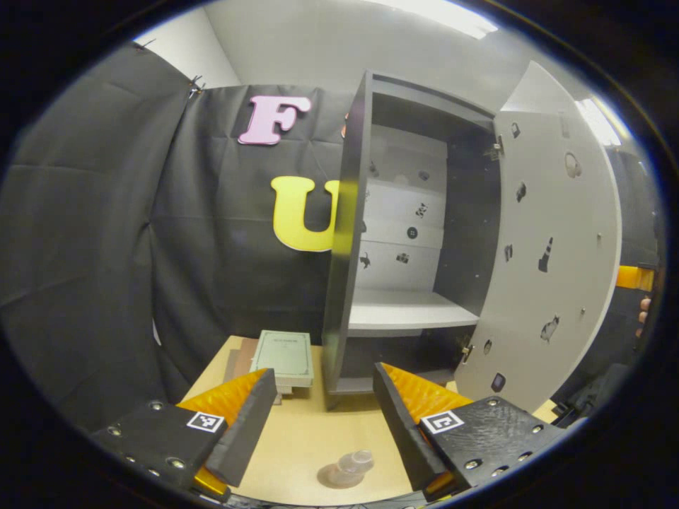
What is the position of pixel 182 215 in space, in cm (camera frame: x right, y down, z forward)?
(-63.4, -18.5, 73.9)

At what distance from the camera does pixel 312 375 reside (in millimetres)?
535

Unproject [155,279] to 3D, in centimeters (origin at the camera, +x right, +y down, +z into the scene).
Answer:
(-76.5, 11.7, 70.4)

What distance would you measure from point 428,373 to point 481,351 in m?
0.184

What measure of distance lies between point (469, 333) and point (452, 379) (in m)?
0.169

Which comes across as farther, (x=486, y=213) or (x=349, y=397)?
(x=349, y=397)

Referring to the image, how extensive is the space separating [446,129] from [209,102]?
1056 millimetres

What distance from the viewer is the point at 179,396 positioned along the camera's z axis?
0.711 meters

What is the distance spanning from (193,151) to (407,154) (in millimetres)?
871

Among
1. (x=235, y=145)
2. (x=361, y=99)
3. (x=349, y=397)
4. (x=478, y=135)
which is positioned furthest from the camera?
(x=235, y=145)

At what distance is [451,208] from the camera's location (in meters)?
0.697

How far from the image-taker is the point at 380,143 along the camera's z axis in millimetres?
683

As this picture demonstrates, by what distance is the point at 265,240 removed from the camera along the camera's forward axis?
32.74 inches

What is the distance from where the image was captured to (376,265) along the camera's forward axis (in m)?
0.739

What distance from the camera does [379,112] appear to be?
1.749 ft

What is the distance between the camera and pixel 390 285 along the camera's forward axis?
29.75 inches

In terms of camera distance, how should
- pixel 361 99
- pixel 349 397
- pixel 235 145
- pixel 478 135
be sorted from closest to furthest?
pixel 361 99, pixel 478 135, pixel 349 397, pixel 235 145

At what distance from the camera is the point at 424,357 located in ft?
2.098

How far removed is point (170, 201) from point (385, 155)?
86.6cm

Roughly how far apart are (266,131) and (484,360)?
47.16 inches

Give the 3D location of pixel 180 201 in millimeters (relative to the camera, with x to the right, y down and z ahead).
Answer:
(-648, -254, 731)

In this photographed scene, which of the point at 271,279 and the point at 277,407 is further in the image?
the point at 271,279

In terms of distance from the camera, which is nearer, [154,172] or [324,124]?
[154,172]
